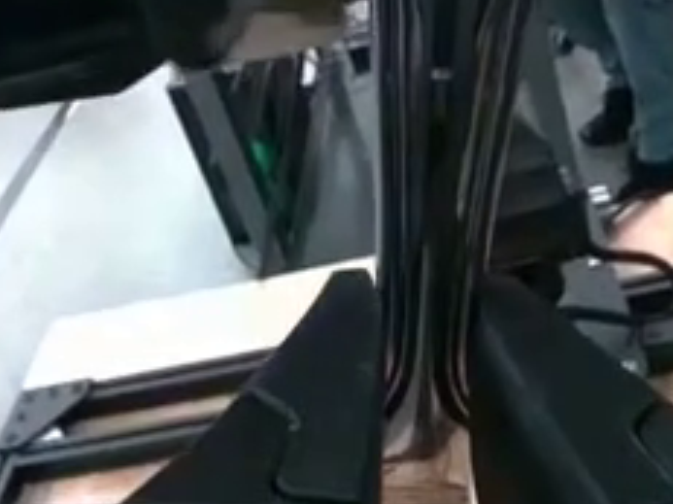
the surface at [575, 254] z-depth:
1.8 ft
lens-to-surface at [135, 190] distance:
10.3 ft
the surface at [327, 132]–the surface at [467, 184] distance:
9.0 ft
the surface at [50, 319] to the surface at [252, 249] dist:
2.0 ft
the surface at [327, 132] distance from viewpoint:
9.2 ft
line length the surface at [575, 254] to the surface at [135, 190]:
8.9 ft
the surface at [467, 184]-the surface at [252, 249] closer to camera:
The surface at [467, 184]
